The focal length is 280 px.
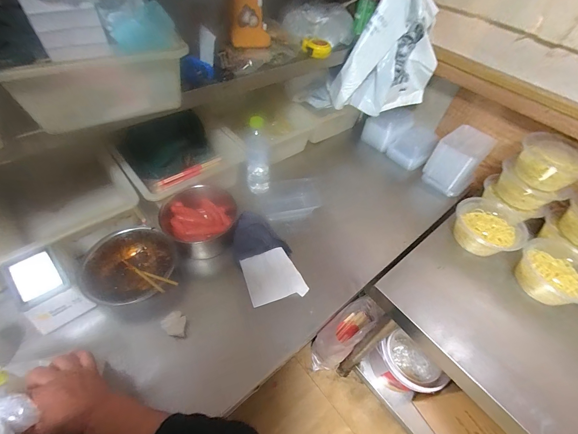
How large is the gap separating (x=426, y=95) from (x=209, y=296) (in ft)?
3.074

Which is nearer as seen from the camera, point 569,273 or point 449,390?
point 569,273

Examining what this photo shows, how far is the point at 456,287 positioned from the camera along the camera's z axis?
0.680 metres

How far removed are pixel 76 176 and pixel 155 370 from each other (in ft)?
1.775

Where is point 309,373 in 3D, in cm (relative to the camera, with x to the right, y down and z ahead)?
(8.9, 69.5, 122.4)

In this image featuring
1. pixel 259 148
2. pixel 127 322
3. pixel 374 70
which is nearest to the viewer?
pixel 127 322

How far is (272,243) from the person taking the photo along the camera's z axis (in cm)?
65.2

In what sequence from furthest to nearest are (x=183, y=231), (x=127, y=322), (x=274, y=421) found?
(x=274, y=421)
(x=183, y=231)
(x=127, y=322)

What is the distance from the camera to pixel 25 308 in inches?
19.56

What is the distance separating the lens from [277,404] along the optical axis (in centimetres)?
115.5

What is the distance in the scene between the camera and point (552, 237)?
0.733 meters

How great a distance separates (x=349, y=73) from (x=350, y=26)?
0.132 meters

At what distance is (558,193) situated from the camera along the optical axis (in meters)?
0.711

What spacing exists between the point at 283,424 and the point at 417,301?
862 millimetres

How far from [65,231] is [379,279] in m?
0.691

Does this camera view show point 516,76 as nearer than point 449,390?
Yes

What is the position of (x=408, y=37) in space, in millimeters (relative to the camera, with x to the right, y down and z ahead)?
(342, -515, 792)

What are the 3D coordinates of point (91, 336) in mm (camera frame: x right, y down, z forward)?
(-399, 242, 558)

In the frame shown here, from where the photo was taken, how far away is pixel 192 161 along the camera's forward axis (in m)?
0.791

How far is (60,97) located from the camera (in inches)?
16.67

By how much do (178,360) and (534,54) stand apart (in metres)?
1.100

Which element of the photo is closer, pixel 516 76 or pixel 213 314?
pixel 213 314

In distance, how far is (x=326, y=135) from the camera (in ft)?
3.269
